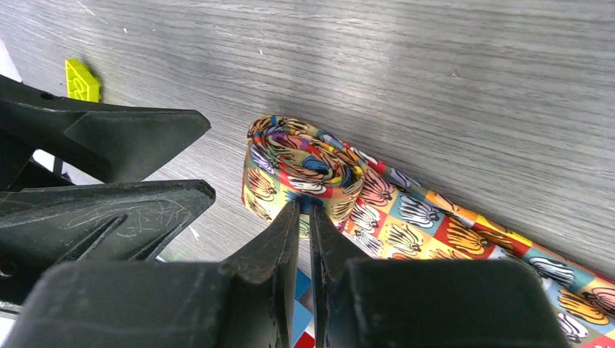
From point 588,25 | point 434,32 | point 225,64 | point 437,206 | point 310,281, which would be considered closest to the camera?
point 588,25

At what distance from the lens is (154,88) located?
23.6cm

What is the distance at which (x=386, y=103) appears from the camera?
0.448 feet

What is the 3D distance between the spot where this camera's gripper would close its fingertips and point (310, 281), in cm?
10.7

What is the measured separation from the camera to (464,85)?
0.380 feet

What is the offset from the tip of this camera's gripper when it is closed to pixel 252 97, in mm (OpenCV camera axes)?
(-30, -62, 32)

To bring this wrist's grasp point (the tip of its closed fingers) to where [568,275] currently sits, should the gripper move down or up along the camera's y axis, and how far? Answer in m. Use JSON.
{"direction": "down", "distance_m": 0.022}

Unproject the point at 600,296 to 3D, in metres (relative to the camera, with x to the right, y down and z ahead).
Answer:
(0.110, 0.046, 0.118)

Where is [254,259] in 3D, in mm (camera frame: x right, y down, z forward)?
(-14, 22, 80)

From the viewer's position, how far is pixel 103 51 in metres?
0.254

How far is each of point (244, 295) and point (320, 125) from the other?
0.417 ft

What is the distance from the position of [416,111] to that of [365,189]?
42 millimetres

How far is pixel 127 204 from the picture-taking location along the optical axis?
0.125 meters

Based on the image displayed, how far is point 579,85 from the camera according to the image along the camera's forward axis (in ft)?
0.320

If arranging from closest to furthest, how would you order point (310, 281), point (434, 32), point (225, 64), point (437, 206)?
point (434, 32)
point (437, 206)
point (225, 64)
point (310, 281)

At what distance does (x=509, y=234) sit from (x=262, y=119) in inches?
4.80

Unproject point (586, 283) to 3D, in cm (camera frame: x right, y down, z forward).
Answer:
(10.6, 4.2, 11.9)

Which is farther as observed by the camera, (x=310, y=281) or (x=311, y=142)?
(x=310, y=281)

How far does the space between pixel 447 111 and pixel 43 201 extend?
15.6cm

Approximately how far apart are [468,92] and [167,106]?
0.209m

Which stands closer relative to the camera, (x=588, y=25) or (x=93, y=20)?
(x=588, y=25)

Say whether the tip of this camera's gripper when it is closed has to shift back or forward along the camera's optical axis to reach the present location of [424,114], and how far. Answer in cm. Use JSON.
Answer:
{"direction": "back", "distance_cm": 2.0}

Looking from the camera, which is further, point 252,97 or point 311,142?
point 252,97

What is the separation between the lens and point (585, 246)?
11.8 centimetres

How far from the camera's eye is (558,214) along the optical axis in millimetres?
118

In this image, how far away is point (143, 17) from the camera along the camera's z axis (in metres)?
0.204

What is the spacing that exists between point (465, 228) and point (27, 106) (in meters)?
0.214
